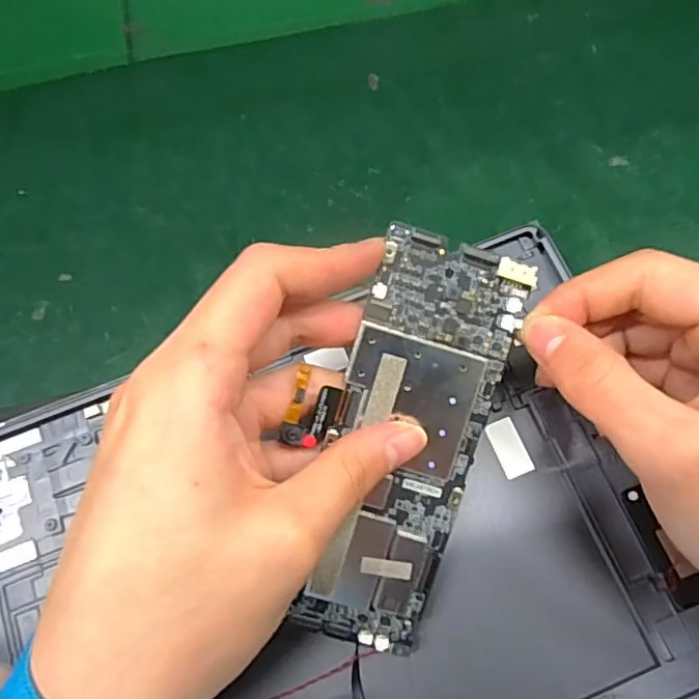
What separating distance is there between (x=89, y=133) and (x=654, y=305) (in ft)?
0.88

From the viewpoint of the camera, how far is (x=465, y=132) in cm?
29.0

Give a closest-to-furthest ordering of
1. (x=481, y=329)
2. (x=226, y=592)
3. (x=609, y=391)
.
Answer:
(x=226, y=592) < (x=609, y=391) < (x=481, y=329)

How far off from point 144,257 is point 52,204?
5.5 centimetres

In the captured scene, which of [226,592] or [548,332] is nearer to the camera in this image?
[226,592]

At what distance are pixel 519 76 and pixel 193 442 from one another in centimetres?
26.0

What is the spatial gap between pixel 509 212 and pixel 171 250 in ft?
0.52

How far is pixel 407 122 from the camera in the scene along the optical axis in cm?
29.2

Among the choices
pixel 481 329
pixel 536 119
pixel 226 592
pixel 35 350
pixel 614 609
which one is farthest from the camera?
pixel 536 119

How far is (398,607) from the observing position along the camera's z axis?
0.18 metres

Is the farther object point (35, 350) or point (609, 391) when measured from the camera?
point (35, 350)

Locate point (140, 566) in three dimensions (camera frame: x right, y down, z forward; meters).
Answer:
(-0.043, 0.045, 0.124)

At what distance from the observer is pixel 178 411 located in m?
0.13

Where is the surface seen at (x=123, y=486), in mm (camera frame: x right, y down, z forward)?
(-48, 29, 127)

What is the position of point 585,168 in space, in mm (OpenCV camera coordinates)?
(112, -86, 282)

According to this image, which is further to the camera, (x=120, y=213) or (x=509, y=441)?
(x=120, y=213)

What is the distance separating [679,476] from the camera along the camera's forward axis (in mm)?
143

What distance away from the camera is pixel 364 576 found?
0.18 metres

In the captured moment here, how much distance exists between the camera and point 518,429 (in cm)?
21.5

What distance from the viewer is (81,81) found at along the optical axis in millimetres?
302

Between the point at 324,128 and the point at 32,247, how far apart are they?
0.488ft

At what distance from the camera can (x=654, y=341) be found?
0.18 metres

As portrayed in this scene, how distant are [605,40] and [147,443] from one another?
0.30 metres
